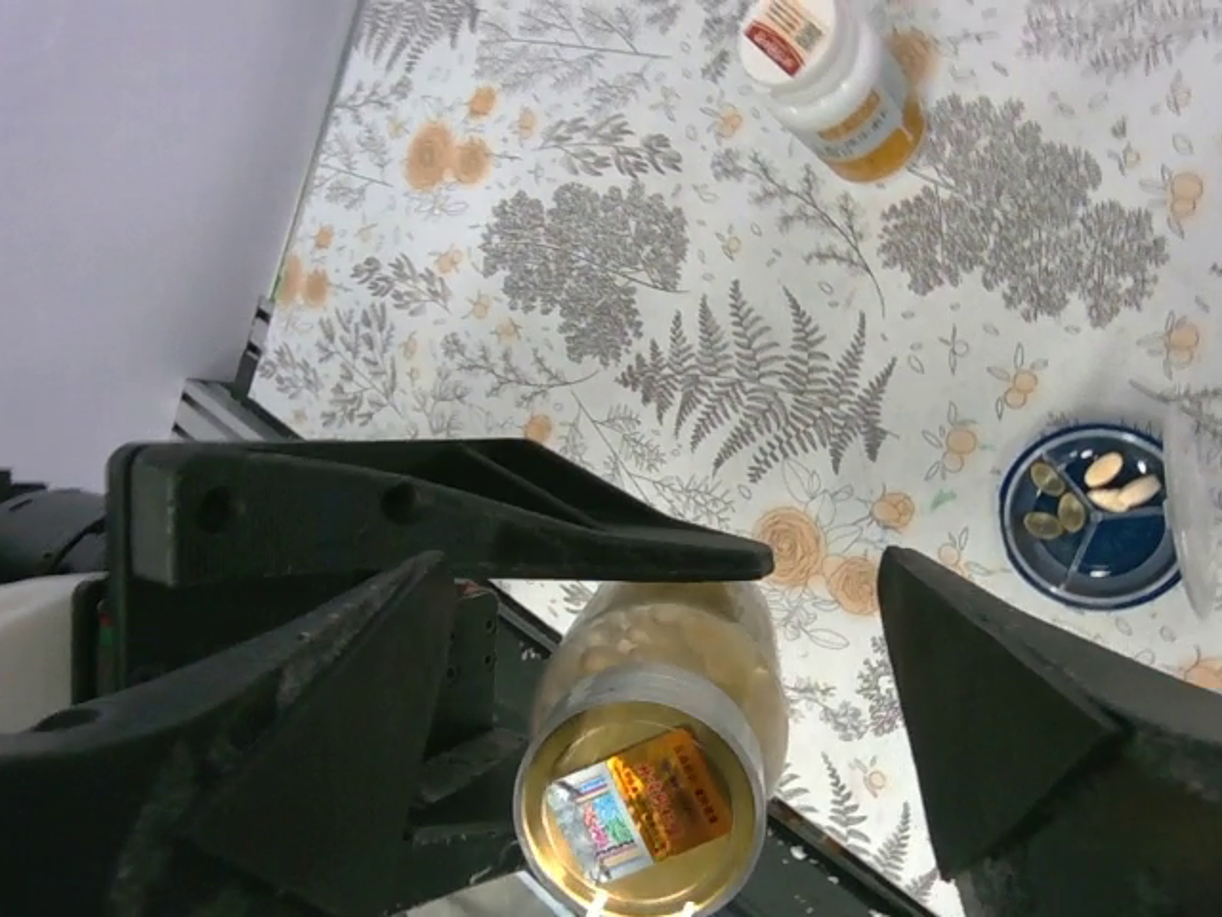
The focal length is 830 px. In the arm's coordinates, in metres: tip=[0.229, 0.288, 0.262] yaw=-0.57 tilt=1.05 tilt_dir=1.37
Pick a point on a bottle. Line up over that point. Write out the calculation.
Bottle: pixel (820, 65)
Going straight down, the gripper lands at: (755, 561)
Offset right in the picture ≈ -0.027 m, ignoring height (the point only appears right of the landing spot because of the viewpoint)
Offset up in the picture ≈ 0.174 m
Picture right, in the arm's axes = (cos(yaw), sin(yaw)) = (cos(-0.57), sin(-0.57)) = (0.842, -0.540)
Picture up, in the arm's axes = (-sin(yaw), cos(yaw)) = (0.540, 0.842)
Move = offset right × picture right + offset up × picture up = -0.027 × (0.842, -0.540) + 0.174 × (0.540, 0.842) = (0.071, 0.161) m
Goal = tip + move = (0.229, 0.288) + (0.071, 0.161) = (0.300, 0.449) m
Distance to move = √(0.071² + 0.161²) = 0.176 m
Already lined up (within 0.02 m)? 0.176 ≥ 0.02, so no
